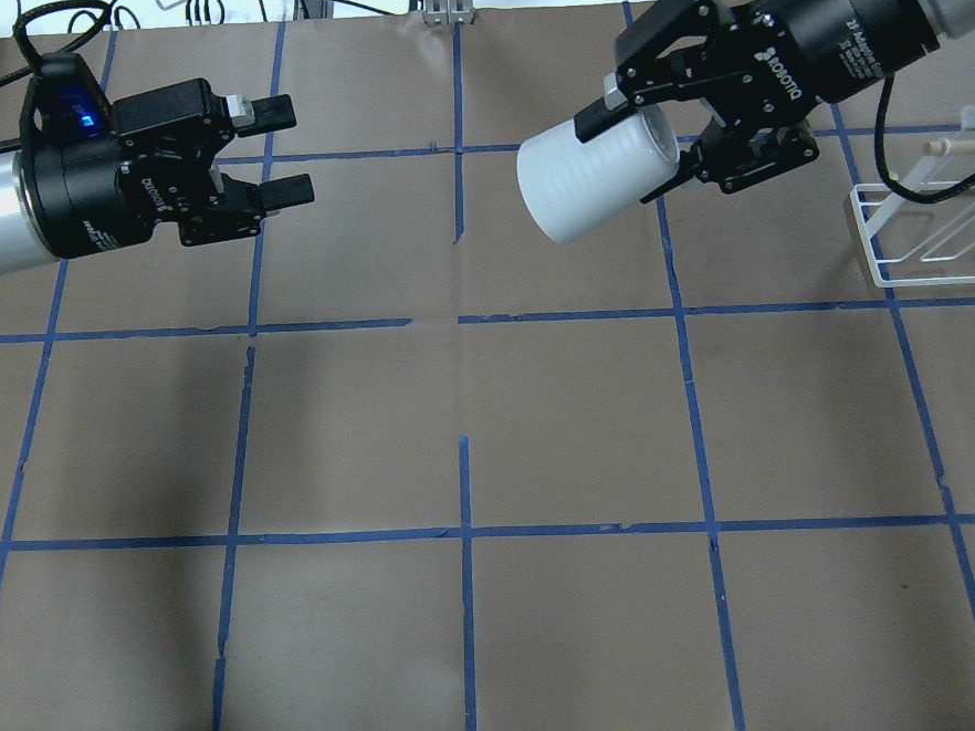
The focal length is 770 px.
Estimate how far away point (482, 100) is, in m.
1.01
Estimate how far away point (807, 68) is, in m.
0.39
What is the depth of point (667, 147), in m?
0.48
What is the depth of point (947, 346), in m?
0.84
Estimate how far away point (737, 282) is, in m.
0.88
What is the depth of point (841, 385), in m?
0.83
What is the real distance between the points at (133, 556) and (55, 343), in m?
0.28
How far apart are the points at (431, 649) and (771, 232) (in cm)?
60.1
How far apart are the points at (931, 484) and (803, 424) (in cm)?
13.2
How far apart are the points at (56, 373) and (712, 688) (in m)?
0.76
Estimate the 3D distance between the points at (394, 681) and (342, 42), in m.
0.81
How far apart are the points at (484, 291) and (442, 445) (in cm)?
19.0
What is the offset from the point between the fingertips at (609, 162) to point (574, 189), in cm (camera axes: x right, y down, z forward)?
-2.6, 2.1, -2.0
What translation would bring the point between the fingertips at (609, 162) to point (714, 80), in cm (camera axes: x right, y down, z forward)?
4.2, -2.9, -7.2
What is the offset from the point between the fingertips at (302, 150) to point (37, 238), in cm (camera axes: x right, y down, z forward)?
-15.9, 6.6, -4.6
